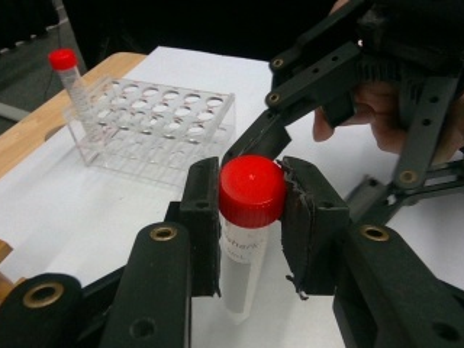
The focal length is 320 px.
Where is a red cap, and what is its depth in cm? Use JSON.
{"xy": [251, 184], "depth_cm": 8.5}
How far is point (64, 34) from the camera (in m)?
2.23
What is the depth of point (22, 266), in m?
0.27
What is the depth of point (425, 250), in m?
0.27
